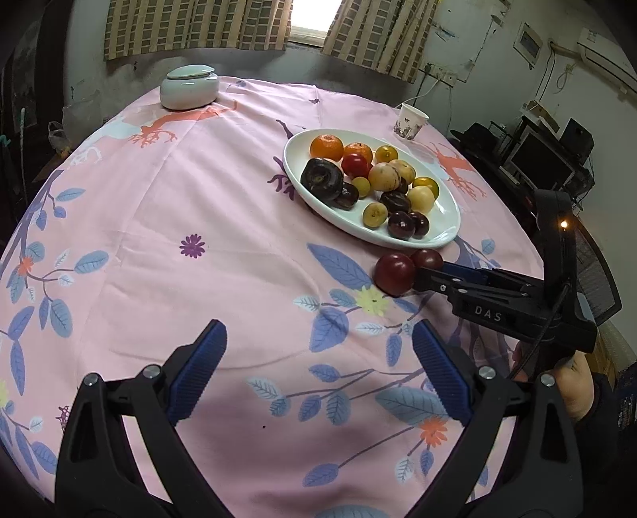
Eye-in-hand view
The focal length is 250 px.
Is the lidded bowl at <189, 87> less than 100 mm away from where the picture was taken?
Nope
If you measured straight from the table at <159, 239> to the lidded bowl at <189, 87> with a ruler, what would you get? Tell me briefly.
Around 378 mm.
Quick check: how far is the spot at <305, 393> from the spot at <485, 342>? Tell me briefly.
About 204 mm apart.
Which of the table at <159, 239> and the spot at <444, 242> is the camera farther from? Tell me briefly.
I think the spot at <444, 242>.
For the log: distance between the spot at <273, 283> and the spot at <444, 242>? Tell me briefly.
They're about 188 mm apart.
Would the spot at <319, 434> be farther from the viewpoint than the spot at <485, 342>?
Nope
